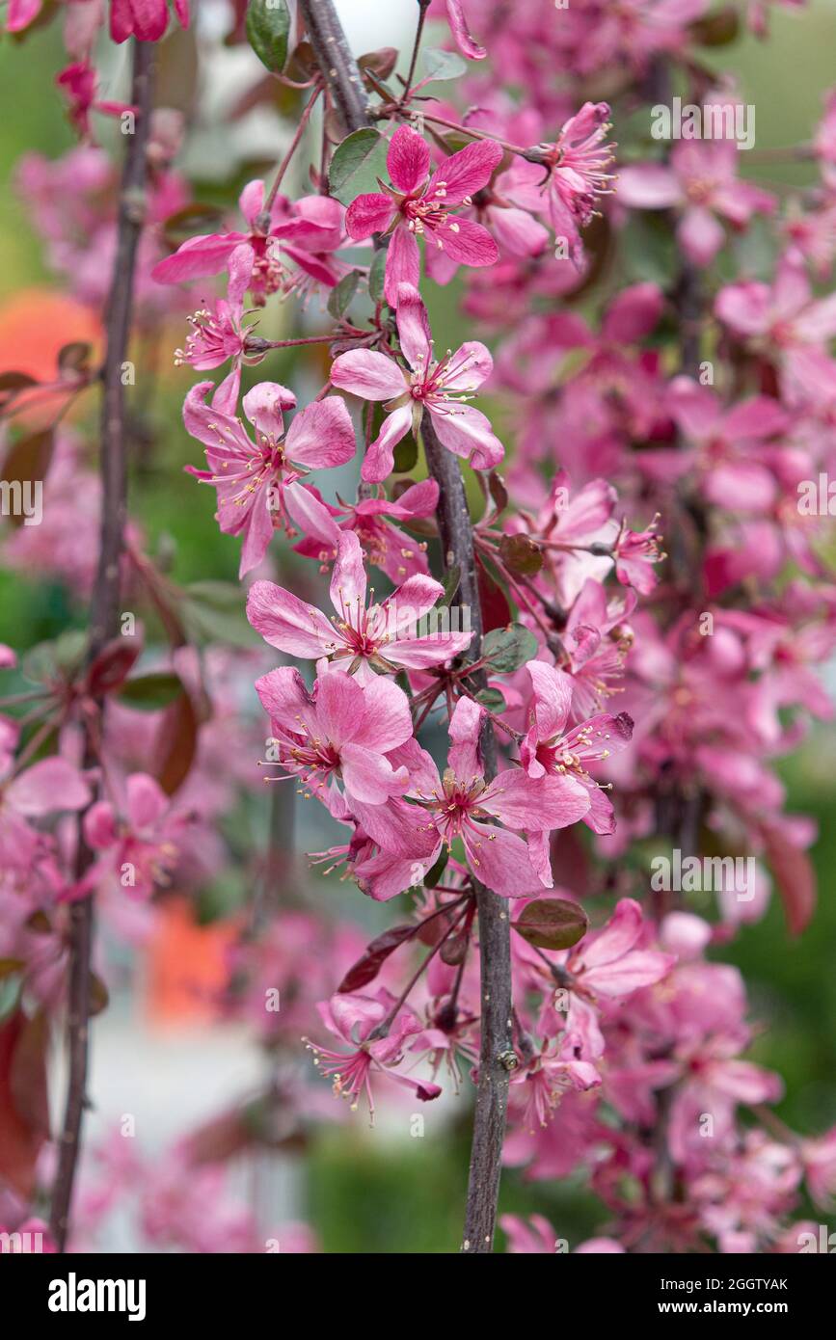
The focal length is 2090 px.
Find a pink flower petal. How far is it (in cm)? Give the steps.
Location: (386, 445)
Endpoints: (367, 481), (408, 405)
Size in pixels = √((408 - 367)² + (481 - 405)²) = 86 px
True size ≈ 1.4 cm
Distance = focal length · true size / size in pixels = 2090 · 1.4 / 86 = 34.0 cm
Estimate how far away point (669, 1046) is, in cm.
50.4
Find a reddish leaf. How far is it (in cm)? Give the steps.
Location: (792, 879)
Endpoints: (777, 828), (805, 926)
Size in pixels = √((805 - 777)² + (926 - 828)²) = 102 px
True size ≈ 2.6 cm
Distance = focal length · true size / size in pixels = 2090 · 2.6 / 102 = 53.3 cm
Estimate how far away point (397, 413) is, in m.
0.34
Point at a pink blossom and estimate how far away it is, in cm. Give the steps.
Location: (473, 814)
Endpoints: (364, 824), (588, 803)
Size in pixels = √((588 - 364)² + (824 - 803)²) = 225 px
True size ≈ 3.7 cm
Distance = focal length · true size / size in pixels = 2090 · 3.7 / 225 = 34.4 cm
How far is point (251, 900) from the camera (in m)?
0.68
